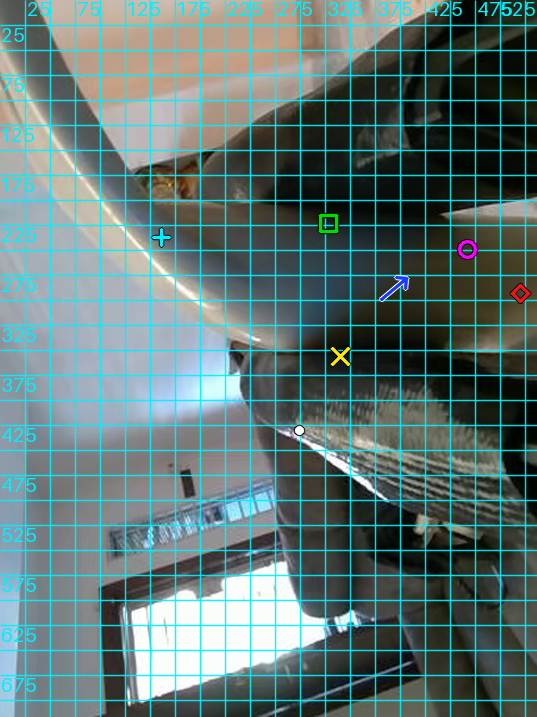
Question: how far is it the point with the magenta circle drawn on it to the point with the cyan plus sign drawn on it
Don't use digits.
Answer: Forty-four millimetres.

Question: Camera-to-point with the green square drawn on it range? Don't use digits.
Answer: Seventy-two millimetres.

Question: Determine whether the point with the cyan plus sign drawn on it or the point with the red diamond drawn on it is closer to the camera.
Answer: The point with the cyan plus sign drawn on it.

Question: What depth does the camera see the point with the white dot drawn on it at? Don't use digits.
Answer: Seventy-five millimetres.

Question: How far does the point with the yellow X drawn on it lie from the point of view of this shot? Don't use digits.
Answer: Seventy-one millimetres.

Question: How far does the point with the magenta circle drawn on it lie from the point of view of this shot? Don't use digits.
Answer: Eighty-three millimetres.

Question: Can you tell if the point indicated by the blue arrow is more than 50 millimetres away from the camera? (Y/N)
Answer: Y.

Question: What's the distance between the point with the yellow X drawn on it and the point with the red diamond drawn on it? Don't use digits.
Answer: Thirty-four millimetres.

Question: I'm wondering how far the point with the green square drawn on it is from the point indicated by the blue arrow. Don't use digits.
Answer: Thirteen millimetres.

